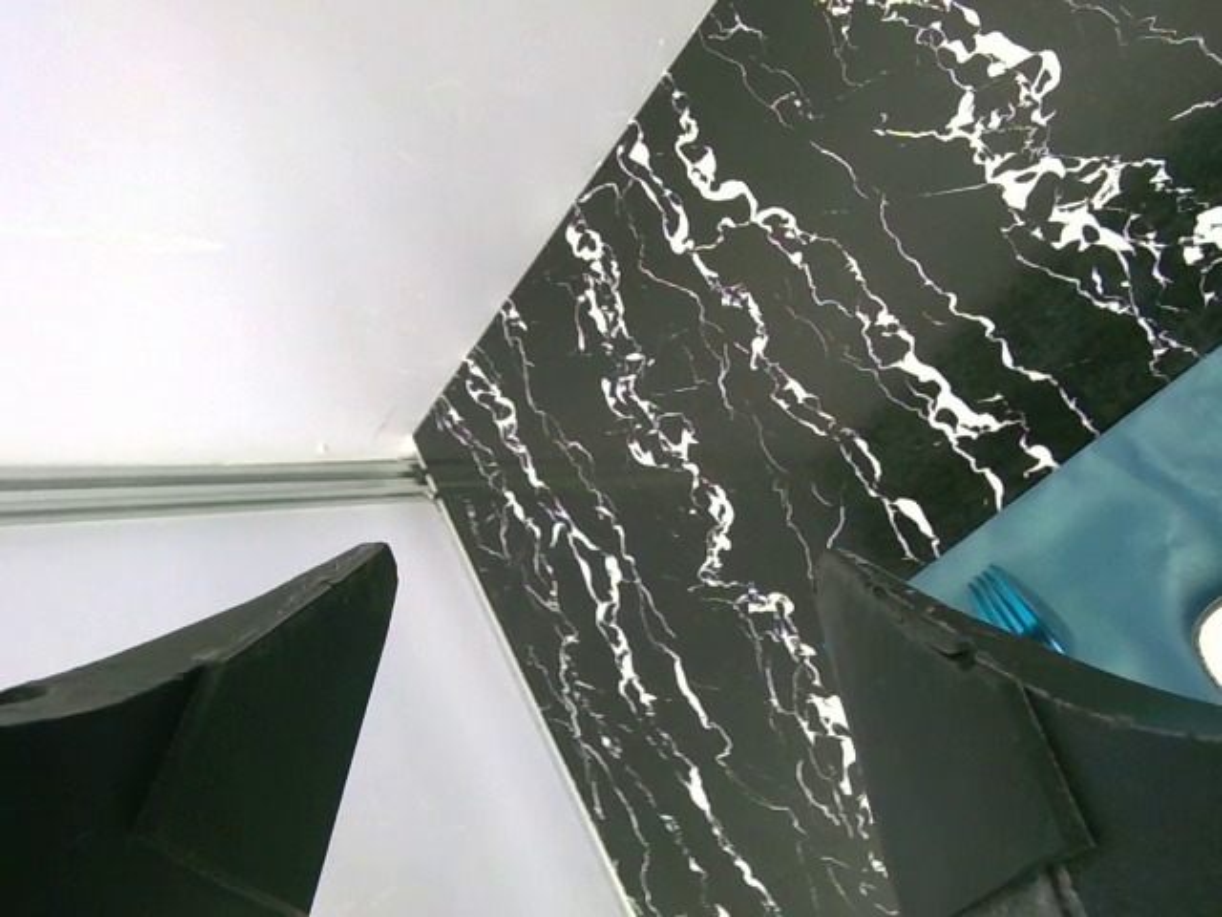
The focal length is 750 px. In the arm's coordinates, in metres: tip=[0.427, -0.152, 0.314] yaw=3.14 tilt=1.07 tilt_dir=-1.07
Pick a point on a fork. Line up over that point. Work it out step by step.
Fork: at (999, 602)
Spot straight below the gripper: (1001, 512)
Gap right in the image: about 0.000 m
Gap up in the image: about -0.045 m
Image right, in the arm's axes = (cos(yaw), sin(yaw)) = (cos(3.14), sin(3.14)) = (-1.000, 0.002)
Image up, in the arm's axes = (-sin(yaw), cos(yaw)) = (-0.002, -1.000)
Move = gap right * image right + gap up * image up = 0.000 * (-1.000, 0.002) + (-0.045) * (-0.002, -1.000) = (0.000, 0.045) m
New position = tip + move = (0.427, -0.152) + (0.000, 0.045) = (0.427, -0.107) m
Length of the move = sqrt(0.000^2 + 0.045^2) = 0.045 m
Lined up to begin with (within 0.02 m)? 0.045 >= 0.02, so no
